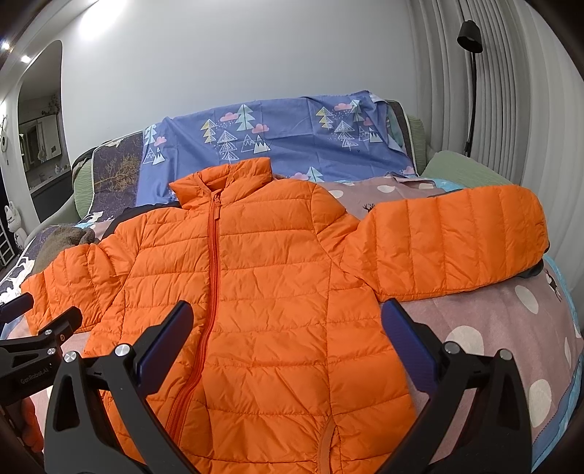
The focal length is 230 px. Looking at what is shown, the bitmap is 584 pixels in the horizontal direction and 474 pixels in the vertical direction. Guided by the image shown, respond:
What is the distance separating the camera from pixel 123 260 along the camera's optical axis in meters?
0.33

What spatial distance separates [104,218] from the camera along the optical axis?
0.91 meters

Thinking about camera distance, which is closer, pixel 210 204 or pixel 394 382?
pixel 394 382

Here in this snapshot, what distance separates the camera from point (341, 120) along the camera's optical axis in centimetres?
100.6

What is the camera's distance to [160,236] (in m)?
0.36

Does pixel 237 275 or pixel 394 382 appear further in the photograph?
pixel 237 275

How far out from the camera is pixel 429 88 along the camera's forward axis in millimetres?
998

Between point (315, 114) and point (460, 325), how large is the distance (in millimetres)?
1092

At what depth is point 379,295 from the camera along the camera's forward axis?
27.3cm

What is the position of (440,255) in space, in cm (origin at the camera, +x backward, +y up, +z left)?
(-27.5, -2.3, -22.0)

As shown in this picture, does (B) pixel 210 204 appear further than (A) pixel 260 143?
No

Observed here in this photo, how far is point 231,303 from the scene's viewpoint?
29.1 cm

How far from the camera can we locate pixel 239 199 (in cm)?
38.5

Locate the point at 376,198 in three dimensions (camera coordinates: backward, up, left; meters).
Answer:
(-0.674, 0.130, -0.279)

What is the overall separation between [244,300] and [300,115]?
100.6cm

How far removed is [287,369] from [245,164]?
36.6 cm

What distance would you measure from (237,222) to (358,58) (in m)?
1.35
